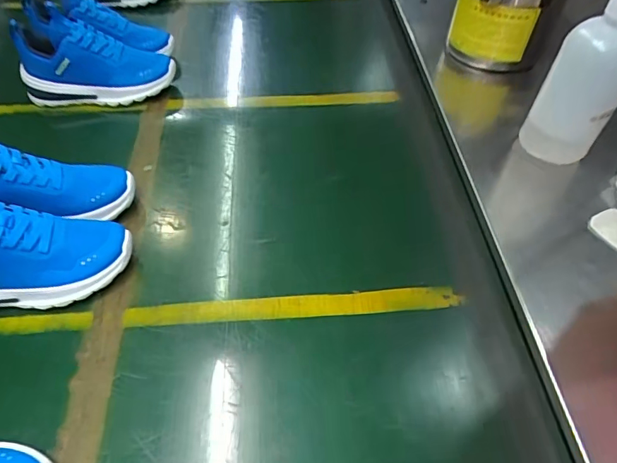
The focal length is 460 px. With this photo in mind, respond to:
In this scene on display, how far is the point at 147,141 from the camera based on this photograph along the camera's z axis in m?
0.676

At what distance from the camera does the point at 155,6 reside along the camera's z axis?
92.2 cm

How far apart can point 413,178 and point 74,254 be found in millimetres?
425

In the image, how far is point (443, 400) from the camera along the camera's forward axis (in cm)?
39.0

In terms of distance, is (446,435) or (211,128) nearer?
(446,435)

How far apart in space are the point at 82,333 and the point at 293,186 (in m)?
0.305

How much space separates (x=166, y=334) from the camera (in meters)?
0.425

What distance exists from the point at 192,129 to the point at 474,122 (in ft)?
1.426

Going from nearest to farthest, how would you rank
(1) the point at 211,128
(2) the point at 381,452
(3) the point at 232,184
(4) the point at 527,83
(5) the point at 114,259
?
1. (2) the point at 381,452
2. (5) the point at 114,259
3. (3) the point at 232,184
4. (1) the point at 211,128
5. (4) the point at 527,83

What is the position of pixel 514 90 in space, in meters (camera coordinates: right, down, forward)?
(0.304, -0.207, 0.716)

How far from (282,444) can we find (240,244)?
21.8 cm

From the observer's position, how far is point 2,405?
37.7cm

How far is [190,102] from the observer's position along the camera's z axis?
2.282 ft

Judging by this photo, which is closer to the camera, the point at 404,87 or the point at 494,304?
the point at 494,304

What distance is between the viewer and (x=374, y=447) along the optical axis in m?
0.363

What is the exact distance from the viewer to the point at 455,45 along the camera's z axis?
0.735 meters

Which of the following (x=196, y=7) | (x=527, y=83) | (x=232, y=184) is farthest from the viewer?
(x=196, y=7)

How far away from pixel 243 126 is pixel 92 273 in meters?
0.314

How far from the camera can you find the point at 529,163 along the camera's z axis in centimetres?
60.4

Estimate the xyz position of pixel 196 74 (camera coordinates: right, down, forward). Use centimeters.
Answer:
(-19.1, -26.5, 78.6)

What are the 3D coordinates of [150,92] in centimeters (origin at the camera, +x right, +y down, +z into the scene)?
(-23.2, -20.1, 67.0)

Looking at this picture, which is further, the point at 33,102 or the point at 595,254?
the point at 33,102

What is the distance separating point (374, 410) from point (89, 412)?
0.797 feet
